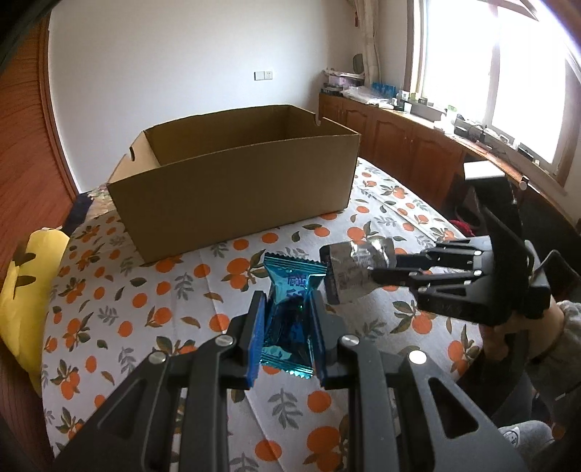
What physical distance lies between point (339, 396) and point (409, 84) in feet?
6.905

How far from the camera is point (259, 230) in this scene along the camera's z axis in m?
0.293

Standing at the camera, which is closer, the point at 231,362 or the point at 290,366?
the point at 231,362

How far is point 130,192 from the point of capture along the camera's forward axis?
0.180m

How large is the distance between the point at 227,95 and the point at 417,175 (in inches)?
65.01

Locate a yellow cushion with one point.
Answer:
(21, 290)

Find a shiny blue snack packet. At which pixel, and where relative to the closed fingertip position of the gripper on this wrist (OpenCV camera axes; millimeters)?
(293, 287), offset (3, -10, -12)

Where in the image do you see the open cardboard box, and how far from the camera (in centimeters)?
(232, 188), 23.2 centimeters

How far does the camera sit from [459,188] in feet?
3.638

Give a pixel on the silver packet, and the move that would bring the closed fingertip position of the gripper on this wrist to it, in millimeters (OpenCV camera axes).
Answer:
(356,265), offset (69, -10, 90)

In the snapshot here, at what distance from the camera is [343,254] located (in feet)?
0.761

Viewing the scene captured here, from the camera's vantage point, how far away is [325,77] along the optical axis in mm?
1784

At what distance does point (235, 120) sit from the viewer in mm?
380

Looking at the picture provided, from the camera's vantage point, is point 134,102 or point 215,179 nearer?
point 215,179

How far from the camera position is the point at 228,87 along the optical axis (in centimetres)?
154.1

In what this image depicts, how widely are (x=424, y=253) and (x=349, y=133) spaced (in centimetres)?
18.1

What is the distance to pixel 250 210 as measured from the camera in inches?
10.41

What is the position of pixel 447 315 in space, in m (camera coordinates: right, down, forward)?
(0.113, 0.053, 0.123)

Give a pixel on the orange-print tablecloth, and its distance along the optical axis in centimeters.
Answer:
[152,308], 20.4 centimeters

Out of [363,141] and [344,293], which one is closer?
[344,293]

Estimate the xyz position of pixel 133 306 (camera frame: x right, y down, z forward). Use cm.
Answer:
(-17.7, 7.5, 20.2)

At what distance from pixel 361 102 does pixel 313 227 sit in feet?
5.577
